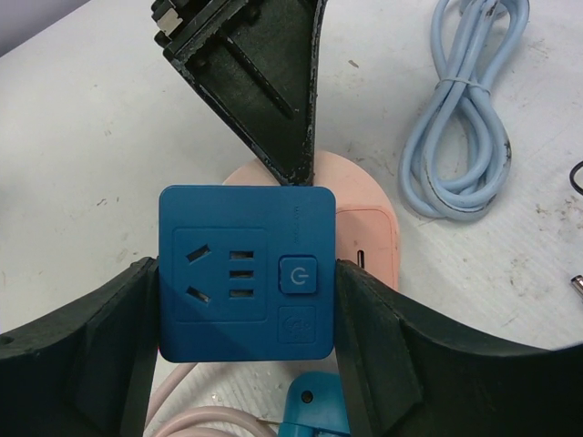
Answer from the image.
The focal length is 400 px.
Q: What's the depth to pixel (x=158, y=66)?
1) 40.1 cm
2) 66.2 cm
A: 1
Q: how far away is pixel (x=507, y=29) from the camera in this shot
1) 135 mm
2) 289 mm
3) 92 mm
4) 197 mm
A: 2
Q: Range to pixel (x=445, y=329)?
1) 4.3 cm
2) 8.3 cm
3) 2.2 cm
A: 2
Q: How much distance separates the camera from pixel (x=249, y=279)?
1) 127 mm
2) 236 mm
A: 1
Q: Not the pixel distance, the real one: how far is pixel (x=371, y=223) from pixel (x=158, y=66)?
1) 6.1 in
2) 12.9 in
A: 2
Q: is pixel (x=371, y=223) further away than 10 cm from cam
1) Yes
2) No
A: 1
